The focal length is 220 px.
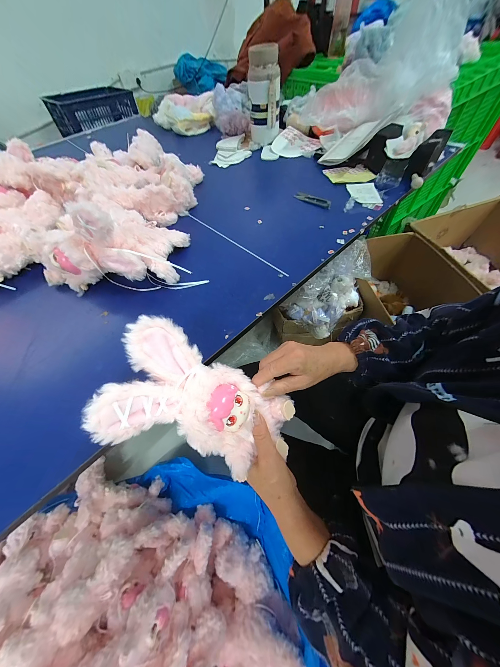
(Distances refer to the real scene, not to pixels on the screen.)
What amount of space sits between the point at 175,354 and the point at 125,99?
1.977 meters

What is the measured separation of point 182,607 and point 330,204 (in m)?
0.958

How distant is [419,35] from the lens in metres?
0.543

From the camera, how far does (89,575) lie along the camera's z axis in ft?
1.578

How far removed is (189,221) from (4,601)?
943mm

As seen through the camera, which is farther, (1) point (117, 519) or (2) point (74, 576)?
(1) point (117, 519)

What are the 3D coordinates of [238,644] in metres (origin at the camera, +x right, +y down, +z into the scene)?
(-0.024, 0.632, 0.437)

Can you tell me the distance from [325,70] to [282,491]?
54.20 inches

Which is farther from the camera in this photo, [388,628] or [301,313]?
[301,313]

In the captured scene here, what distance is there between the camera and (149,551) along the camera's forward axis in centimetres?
56.6

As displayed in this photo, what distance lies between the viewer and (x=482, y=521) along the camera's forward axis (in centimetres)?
15.4

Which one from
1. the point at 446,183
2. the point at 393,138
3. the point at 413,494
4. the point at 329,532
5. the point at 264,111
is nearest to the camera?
the point at 413,494

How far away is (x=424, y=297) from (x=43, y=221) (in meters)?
1.307

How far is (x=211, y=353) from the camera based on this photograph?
340 millimetres

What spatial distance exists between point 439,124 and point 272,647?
4.219 feet

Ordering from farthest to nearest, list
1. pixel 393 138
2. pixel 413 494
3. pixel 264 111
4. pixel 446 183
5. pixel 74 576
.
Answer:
pixel 446 183
pixel 264 111
pixel 393 138
pixel 74 576
pixel 413 494

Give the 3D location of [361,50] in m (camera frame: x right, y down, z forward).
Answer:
(0.359, -0.912, 0.694)

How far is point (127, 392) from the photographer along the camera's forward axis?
21.3 centimetres

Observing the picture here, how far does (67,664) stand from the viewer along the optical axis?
0.416 meters

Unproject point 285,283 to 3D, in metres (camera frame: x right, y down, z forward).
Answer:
(0.066, -0.095, 0.406)

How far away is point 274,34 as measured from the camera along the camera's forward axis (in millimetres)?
820

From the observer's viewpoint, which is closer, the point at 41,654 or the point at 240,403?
the point at 240,403

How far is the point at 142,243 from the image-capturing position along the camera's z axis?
41.1 centimetres
